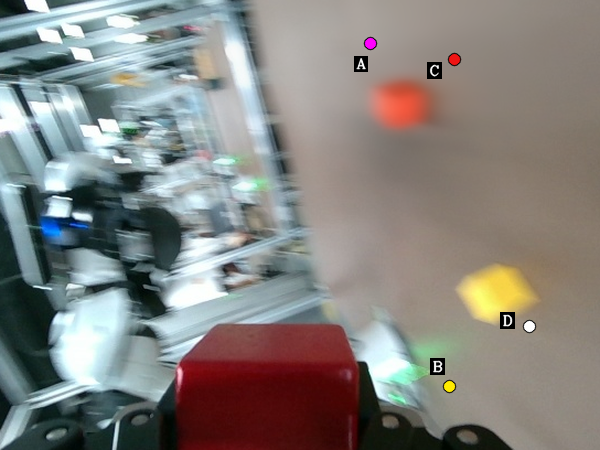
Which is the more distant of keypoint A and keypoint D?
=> Keypoint A
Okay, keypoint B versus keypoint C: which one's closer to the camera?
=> Keypoint C
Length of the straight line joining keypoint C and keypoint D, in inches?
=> 13.8 in
